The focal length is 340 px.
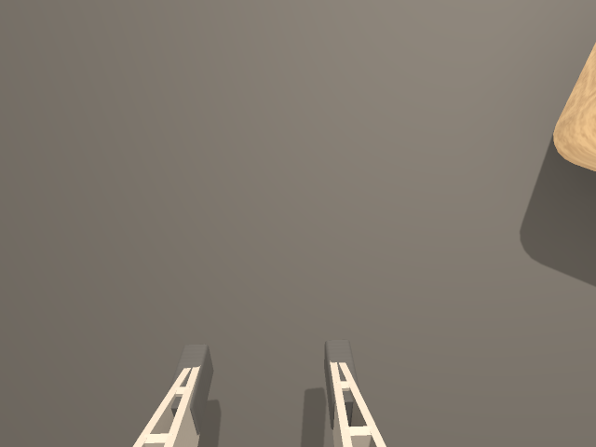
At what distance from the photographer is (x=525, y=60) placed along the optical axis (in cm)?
14.6

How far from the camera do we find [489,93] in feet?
0.488

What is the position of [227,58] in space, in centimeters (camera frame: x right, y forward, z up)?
(-3.7, 17.6, 8.6)

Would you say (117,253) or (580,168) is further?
(117,253)

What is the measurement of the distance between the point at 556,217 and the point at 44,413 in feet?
0.933

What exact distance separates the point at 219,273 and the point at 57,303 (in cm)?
10.3

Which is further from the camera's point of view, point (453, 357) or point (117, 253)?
point (117, 253)

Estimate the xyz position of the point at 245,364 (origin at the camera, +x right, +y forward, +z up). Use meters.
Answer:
(-0.027, 0.169, -0.071)

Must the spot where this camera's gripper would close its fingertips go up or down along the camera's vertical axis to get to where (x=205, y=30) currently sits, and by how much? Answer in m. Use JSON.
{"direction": "up", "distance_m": 0.150}

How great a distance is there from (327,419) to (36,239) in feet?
0.630

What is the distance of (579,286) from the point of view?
0.458ft

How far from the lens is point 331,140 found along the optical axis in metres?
0.163

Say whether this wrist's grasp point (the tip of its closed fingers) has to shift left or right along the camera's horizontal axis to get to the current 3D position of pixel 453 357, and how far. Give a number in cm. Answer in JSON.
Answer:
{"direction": "right", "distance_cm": 8.0}

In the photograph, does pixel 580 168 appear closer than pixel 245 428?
Yes

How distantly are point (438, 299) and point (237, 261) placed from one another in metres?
0.098

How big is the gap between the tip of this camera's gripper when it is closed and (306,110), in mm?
114

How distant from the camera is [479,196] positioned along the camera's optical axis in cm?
14.9

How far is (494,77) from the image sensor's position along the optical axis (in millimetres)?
149

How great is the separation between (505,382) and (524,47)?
14.5 centimetres

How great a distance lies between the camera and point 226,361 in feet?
0.562

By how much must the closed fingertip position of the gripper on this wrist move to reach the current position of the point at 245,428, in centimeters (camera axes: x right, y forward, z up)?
(-1.6, 4.9, -5.6)

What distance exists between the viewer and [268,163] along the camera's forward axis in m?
0.169

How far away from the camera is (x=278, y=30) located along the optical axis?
0.558 feet

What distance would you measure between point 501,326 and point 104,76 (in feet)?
0.789

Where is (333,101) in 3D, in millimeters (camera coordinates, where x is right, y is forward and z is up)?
(17, 163, 60)
